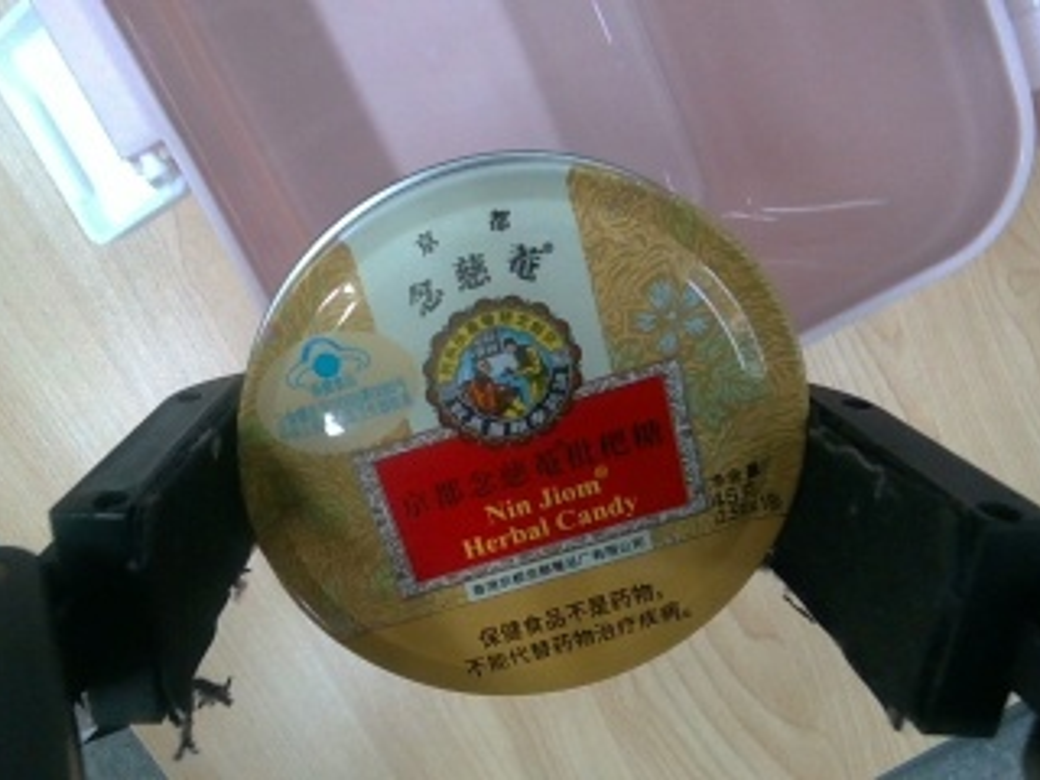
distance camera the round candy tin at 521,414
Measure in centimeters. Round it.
8
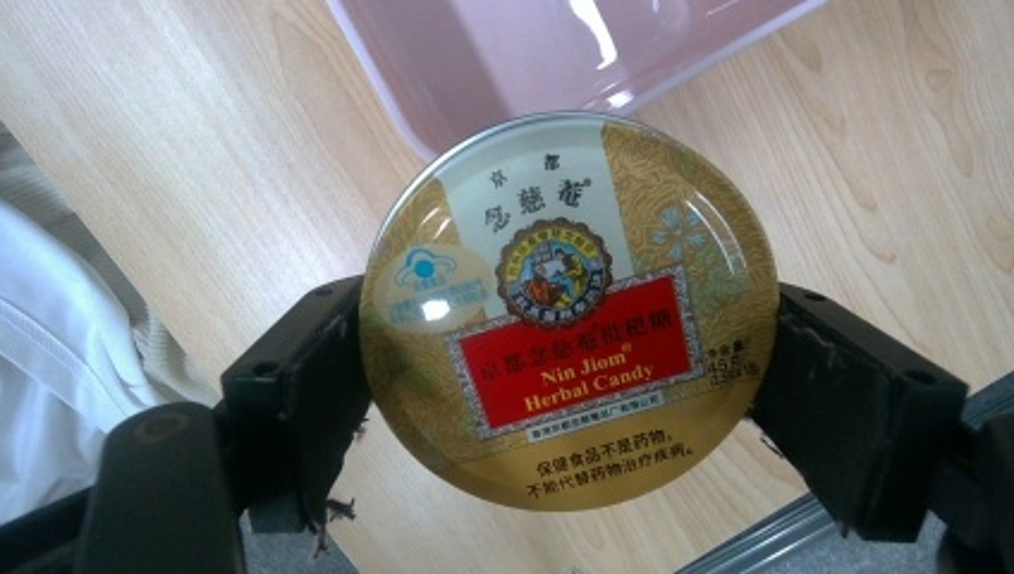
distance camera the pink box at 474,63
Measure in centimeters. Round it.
24
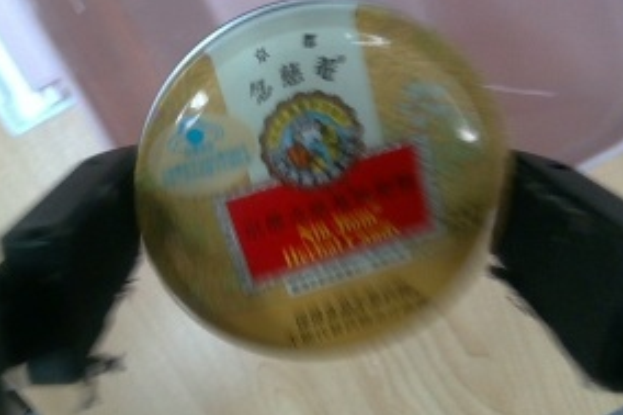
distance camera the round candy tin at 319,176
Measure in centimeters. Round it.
8
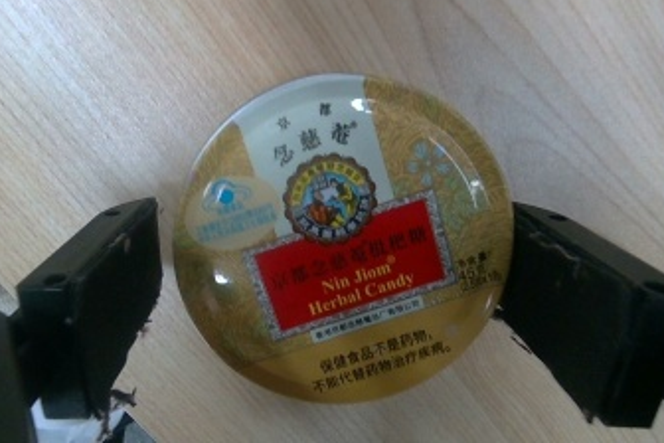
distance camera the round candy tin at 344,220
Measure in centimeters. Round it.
9
